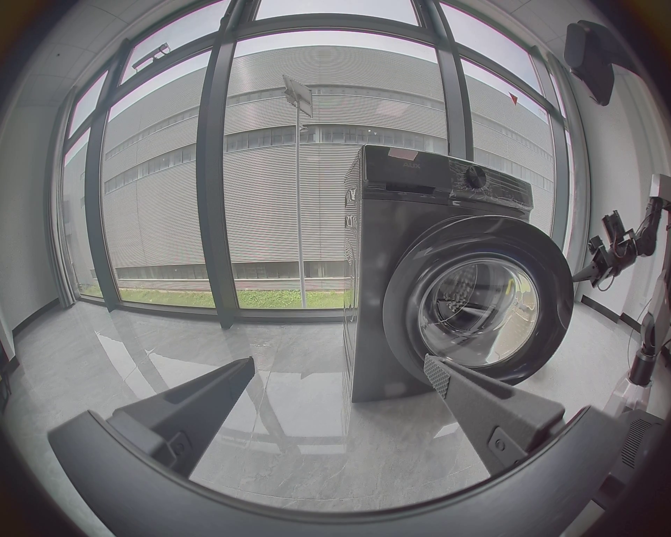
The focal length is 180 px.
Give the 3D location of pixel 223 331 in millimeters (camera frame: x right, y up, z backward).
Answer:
(-696, -401, -998)

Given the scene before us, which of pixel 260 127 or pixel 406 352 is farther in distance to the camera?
pixel 260 127

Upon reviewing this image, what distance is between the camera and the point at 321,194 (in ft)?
3.156

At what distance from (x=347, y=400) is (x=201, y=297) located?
3.869ft

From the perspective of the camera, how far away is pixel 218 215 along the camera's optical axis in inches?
35.74

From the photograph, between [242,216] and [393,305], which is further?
[242,216]

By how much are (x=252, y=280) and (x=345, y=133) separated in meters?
1.037

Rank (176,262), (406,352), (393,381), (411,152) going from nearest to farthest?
1. (411,152)
2. (406,352)
3. (393,381)
4. (176,262)

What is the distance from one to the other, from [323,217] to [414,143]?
2.311 feet

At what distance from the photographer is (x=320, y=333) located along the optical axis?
1034mm

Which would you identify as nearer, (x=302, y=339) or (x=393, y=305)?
(x=393, y=305)

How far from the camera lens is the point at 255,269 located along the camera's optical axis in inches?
42.47

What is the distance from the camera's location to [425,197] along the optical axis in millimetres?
368

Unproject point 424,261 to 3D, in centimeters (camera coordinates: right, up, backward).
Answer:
(21.0, 1.5, -39.6)

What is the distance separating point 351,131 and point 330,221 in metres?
0.525

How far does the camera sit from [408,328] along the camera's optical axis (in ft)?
1.436

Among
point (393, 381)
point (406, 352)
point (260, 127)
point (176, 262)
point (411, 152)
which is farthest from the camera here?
point (176, 262)

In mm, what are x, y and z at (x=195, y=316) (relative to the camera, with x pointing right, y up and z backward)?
(-1005, -354, -1090)

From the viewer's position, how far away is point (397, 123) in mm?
847

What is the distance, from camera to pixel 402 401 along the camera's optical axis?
583 mm

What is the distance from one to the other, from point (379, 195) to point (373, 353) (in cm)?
43.0

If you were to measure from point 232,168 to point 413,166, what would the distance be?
3.275 feet

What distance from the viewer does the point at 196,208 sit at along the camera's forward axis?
3.053 feet
